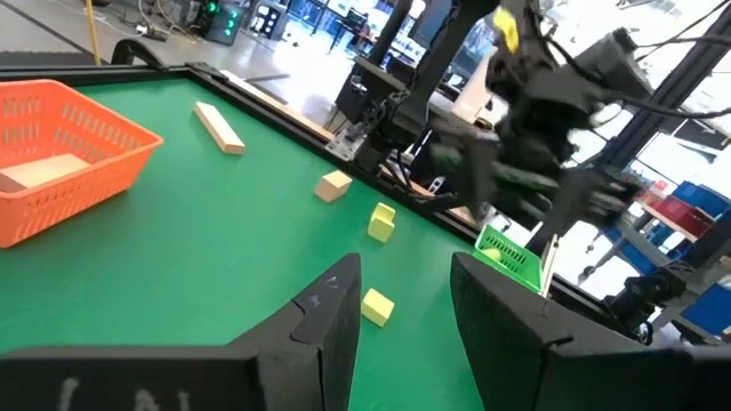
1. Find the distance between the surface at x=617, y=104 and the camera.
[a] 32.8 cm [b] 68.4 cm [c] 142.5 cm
a
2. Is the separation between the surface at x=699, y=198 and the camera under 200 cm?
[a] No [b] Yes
a
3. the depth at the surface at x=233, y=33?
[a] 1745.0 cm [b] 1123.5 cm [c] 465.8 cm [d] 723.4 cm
c
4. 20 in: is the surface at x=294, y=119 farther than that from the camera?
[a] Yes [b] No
a
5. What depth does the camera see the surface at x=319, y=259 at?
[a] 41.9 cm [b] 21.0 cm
a
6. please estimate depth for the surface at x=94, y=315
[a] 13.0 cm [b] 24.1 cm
b
